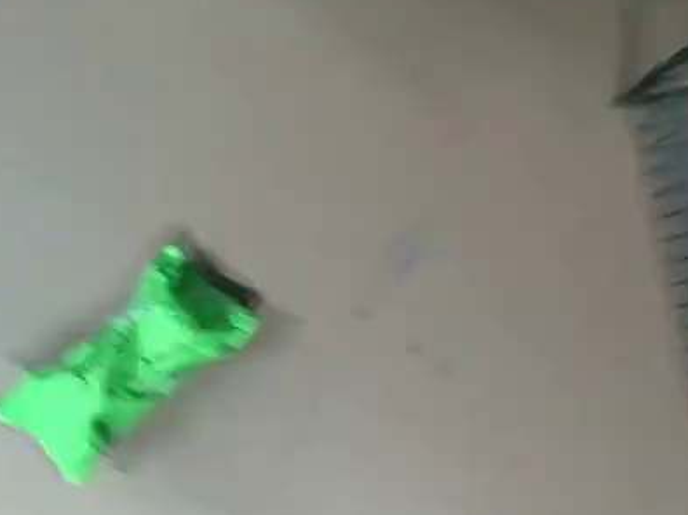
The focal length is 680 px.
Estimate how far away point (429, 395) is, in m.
0.376
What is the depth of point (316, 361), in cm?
36.8
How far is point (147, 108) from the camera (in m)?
0.354
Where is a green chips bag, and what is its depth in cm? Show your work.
Location: (187, 317)
Edges: (40, 443), (225, 277)
Size in pixels = sqrt((225 - 40)^2 + (443 - 277)^2) = 249 px
True size ≈ 12.2 cm
Distance = focal length * true size / size in pixels = 680 * 12.2 / 249 = 33.3 cm
